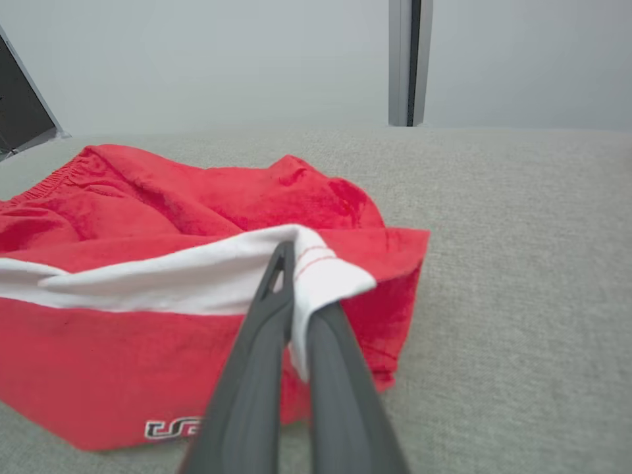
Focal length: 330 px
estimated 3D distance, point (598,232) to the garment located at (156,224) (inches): 10
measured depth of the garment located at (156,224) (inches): 8
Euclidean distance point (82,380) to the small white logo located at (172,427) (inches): 2
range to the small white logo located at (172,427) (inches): 5
